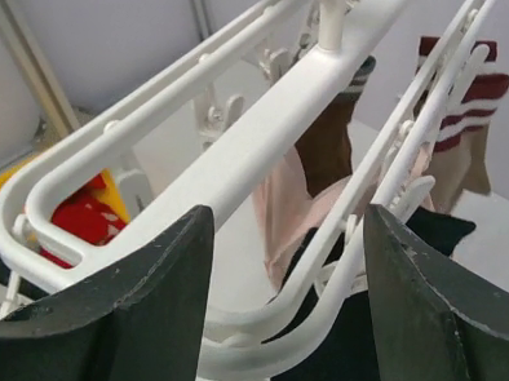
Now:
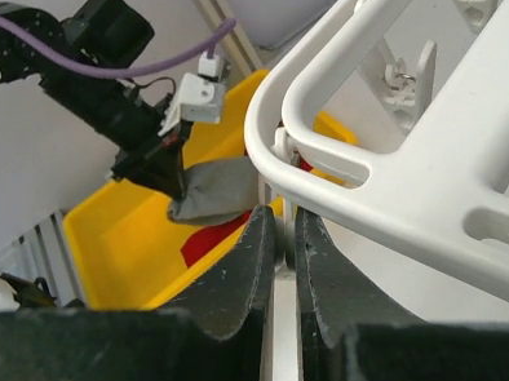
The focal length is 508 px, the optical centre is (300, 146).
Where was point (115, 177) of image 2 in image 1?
out of view
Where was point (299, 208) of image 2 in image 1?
moved
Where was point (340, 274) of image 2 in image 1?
on the gripper
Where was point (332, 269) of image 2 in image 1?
on the gripper
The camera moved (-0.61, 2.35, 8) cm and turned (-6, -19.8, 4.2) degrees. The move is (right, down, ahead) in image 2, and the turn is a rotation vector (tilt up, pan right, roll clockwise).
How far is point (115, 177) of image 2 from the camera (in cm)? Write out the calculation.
Match in image 1: out of view, so can't triangulate
Estimated depth ≈ 54.9 cm
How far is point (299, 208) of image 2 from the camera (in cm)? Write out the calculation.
Match in image 1: it moved, so can't triangulate
Estimated depth ≈ 13.8 cm
